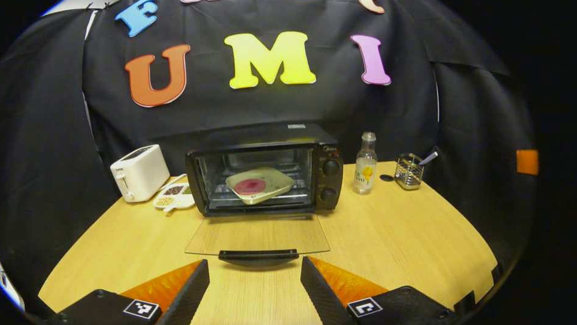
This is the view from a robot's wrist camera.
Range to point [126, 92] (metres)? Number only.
0.572
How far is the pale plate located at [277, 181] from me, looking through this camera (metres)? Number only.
0.476
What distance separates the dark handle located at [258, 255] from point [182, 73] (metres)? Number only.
0.783
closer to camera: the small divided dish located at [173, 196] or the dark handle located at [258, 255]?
dark handle
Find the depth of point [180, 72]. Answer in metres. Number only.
0.624
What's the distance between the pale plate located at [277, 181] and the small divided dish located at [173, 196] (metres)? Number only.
0.323
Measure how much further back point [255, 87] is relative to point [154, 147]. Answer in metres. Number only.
0.125
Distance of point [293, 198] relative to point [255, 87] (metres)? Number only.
0.519
